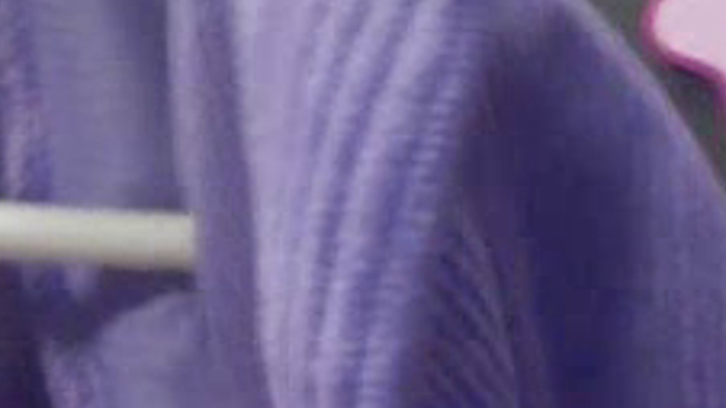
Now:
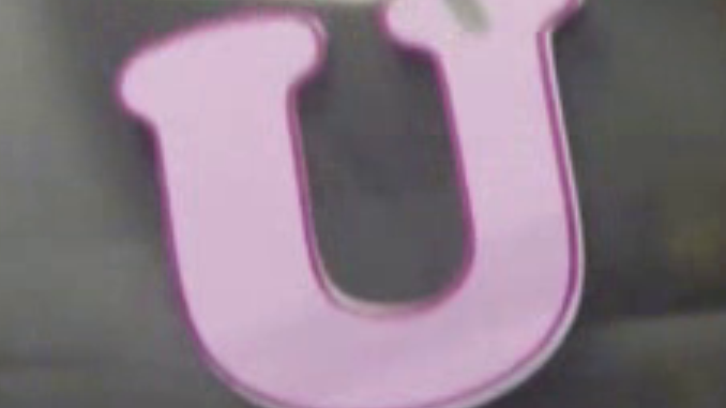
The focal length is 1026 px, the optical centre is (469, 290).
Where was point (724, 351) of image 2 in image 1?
out of view
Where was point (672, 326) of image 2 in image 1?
out of view
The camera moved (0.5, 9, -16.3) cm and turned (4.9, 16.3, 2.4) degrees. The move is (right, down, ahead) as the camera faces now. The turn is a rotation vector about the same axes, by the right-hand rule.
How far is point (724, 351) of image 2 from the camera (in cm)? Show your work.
Same point in image 1: out of view, so can't triangulate
Estimated depth ≈ 55.6 cm
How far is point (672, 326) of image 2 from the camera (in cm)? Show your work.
Same point in image 1: out of view, so can't triangulate
Estimated depth ≈ 56.1 cm
